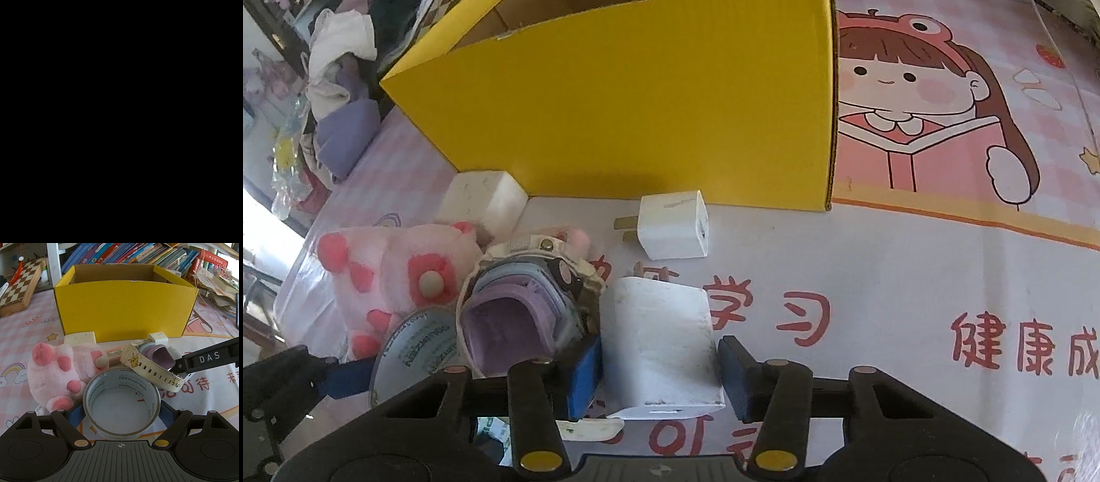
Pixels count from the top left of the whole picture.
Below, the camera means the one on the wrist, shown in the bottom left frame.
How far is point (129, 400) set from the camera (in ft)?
0.60

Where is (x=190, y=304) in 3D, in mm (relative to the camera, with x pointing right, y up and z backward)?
(126, 106, -207)

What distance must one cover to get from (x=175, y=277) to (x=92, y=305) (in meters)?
0.20

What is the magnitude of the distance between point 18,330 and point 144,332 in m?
0.33

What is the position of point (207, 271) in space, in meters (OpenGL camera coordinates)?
(0.449, 0.486, -0.486)

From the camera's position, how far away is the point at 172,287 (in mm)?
181

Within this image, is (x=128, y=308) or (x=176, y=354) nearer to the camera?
(x=176, y=354)

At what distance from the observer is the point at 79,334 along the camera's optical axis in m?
0.23

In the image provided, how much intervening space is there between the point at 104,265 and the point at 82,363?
313 millimetres

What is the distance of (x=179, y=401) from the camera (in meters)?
0.18

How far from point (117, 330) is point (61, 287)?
123mm

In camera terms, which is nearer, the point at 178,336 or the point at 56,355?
the point at 56,355

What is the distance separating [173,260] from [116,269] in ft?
1.27

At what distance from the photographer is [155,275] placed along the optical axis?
0.33 m

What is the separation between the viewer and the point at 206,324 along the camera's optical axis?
0.34 meters

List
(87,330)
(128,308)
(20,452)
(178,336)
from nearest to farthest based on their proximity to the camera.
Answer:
(20,452), (128,308), (87,330), (178,336)

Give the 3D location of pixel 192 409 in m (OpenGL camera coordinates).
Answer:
(0.109, -0.069, -0.174)

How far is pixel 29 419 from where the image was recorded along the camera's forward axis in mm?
76

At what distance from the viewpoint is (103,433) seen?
0.11 m

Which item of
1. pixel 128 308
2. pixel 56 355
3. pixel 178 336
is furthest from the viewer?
pixel 178 336

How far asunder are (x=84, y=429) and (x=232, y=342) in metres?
0.18

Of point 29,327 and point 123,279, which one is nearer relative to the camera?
point 29,327

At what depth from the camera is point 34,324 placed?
11.85 inches
